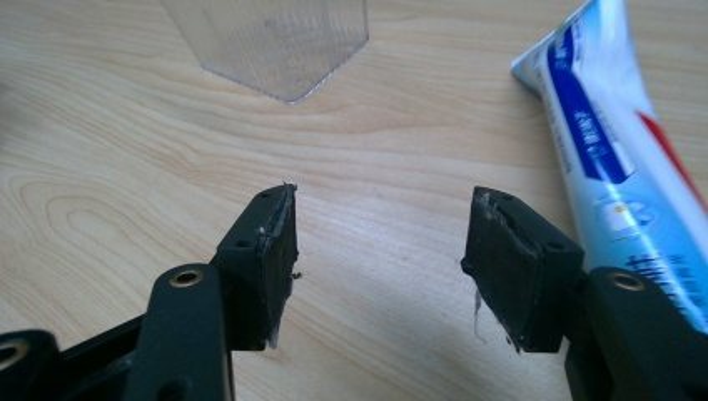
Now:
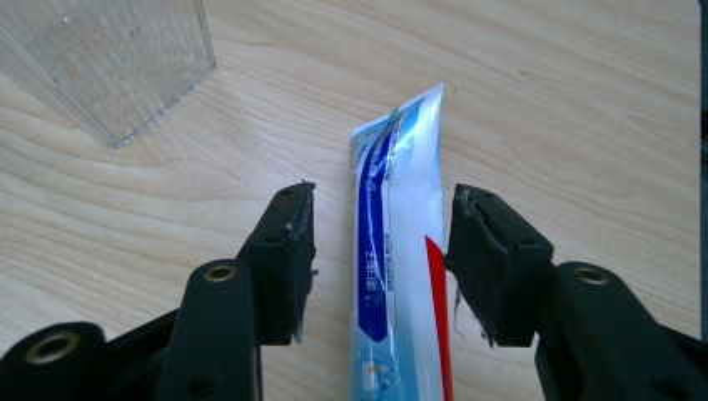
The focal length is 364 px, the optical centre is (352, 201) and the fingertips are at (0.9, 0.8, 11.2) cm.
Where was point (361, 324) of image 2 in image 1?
[589, 174]
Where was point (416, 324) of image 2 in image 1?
[658, 174]
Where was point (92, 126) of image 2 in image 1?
[274, 91]
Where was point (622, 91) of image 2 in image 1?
out of view
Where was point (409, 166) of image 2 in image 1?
[600, 48]
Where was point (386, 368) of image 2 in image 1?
[639, 205]
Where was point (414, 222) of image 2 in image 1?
[619, 101]
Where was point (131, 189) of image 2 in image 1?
[311, 130]
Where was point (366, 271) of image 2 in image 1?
[581, 129]
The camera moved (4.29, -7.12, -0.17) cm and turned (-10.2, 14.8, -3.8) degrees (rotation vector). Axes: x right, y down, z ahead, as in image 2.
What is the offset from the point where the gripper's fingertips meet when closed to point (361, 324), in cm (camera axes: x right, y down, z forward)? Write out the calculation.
Match in image 1: (589, 174)
Lens distortion: small
Without the rotation = (589, 174) rotated by (10.2, -14.8, 3.8) degrees = (479, 126)
Shift in y = 126 - 324 = -198 px
Pixels from centre = 126 - 201 = -75 px
Depth = (focal length * move down - pixels from centre * move ahead) / shift = (364 * (-7.12) - (-75) * (-0.17)) / (-198) = (-2591.68 - 12.75) / (-198) = -2604.43 / (-198) = 13.2 cm
Right of the camera = (x - centre x) * depth / focal length = (361 - 352) * 13.2 / 364 = 0.3 cm
Down from the camera = (y - centre y) * depth / focal length = (324 - 201) * 13.2 / 364 = 4.5 cm
From the fingertips = (right, down, depth) - fingertips = (0.3, 4.5, 13.2) - (0.9, 0.8, 11.2) = (-0.6, 3.7, 2.0) cm
Between the fingers? no
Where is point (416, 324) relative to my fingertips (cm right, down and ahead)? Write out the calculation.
Match in image 1: (658, 174)
Lens distortion: small
Without the rotation = (658, 174) rotated by (10.2, -14.8, 3.8) degrees = (531, 132)
Shift in y = 132 - 324 = -192 px
Pixels from centre = 132 - 201 = -69 px
Depth = (focal length * move down - pixels from centre * move ahead) / shift = (364 * (-7.12) - (-69) * (-0.17)) / (-192) = (-2591.68 - 11.73) / (-192) = -2603.41 / (-192) = 13.6 cm
Right of the camera = (x - centre x) * depth / focal length = (416 - 352) * 13.6 / 364 = 2.4 cm
Down from the camera = (y - centre y) * depth / focal length = (324 - 201) * 13.6 / 364 = 4.6 cm
From the fingertips = (right, down, depth) - fingertips = (2.4, 4.6, 13.6) - (0.9, 0.8, 11.2) = (1.5, 3.8, 2.4) cm
Between the fingers? no
